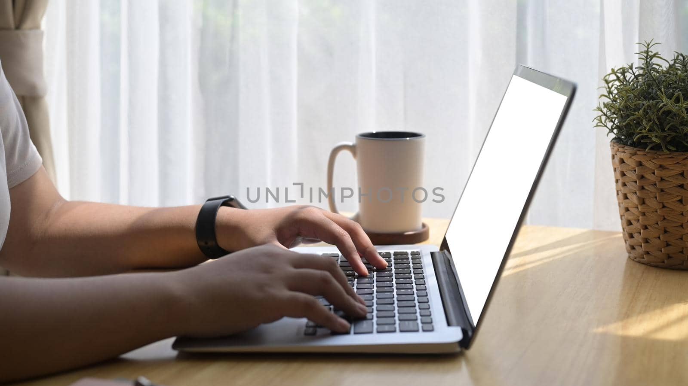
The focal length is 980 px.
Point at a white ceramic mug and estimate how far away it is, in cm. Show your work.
Position in the image: (385, 180)
Edges: (380, 131), (391, 232)
Apparent span = √((391 − 380)² + (232 − 131)²) = 102 px
Real span ≈ 11.1 cm
Depth = focal length × real span ÷ apparent span = 980 × 11.1 ÷ 102 = 106.6 cm
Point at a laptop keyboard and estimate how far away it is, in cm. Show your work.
Position in the image: (386, 296)
Edges: (306, 323), (425, 285)
Apparent span = √((425 − 306)² + (323 − 285)²) = 125 px
Real span ≈ 10.5 cm
Depth = focal length × real span ÷ apparent span = 980 × 10.5 ÷ 125 = 82.3 cm
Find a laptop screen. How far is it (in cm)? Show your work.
Position in the image: (501, 185)
Edges: (474, 323), (542, 73)
Apparent span = √((542 − 474)² + (323 − 73)²) = 259 px
Real span ≈ 22.4 cm
Depth = focal length × real span ÷ apparent span = 980 × 22.4 ÷ 259 = 84.8 cm
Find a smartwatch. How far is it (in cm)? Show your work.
Position in the image: (210, 224)
Edges: (204, 254), (221, 196)
Apparent span = √((221 − 204)² + (254 − 196)²) = 60 px
Real span ≈ 6.0 cm
Depth = focal length × real span ÷ apparent span = 980 × 6.0 ÷ 60 = 98.0 cm
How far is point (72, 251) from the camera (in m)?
0.990
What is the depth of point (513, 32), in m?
1.327
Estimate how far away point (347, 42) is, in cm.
143.7
